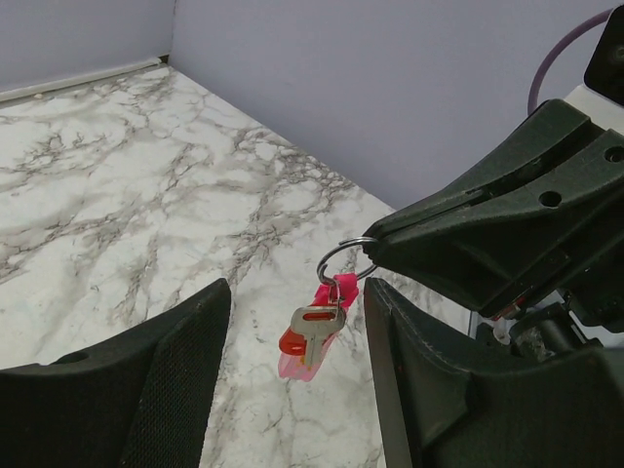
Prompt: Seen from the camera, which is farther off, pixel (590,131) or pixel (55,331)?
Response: Pixel (55,331), by depth.

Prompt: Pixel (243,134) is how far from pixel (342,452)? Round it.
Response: The distance is about 54 cm.

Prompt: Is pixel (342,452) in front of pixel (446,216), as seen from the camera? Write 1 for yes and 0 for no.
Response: 0

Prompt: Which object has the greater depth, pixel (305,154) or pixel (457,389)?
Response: Probably pixel (305,154).

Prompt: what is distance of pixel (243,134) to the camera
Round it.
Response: Maybe 69 cm.

